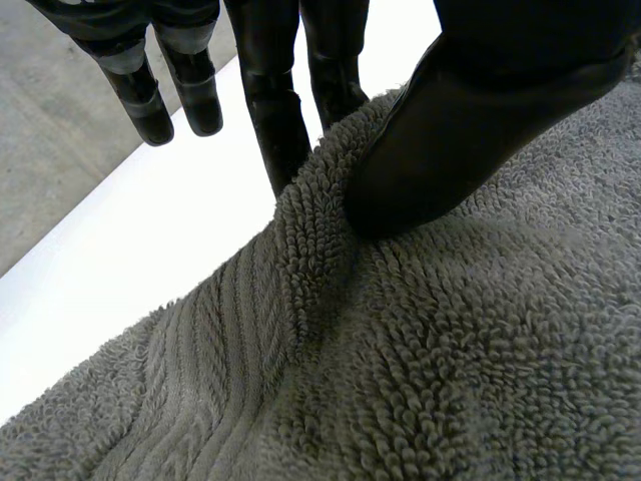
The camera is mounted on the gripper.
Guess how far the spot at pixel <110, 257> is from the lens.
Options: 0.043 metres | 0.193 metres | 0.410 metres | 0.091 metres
0.410 metres
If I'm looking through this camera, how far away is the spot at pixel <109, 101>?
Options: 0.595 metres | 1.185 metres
0.595 metres
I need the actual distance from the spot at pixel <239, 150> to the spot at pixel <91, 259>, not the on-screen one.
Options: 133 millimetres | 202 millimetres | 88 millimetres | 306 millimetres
202 millimetres
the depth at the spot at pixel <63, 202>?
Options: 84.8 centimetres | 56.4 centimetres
56.4 centimetres
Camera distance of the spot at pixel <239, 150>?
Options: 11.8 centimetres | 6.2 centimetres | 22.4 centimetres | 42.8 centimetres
42.8 centimetres
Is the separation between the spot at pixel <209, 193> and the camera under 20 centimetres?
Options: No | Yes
No
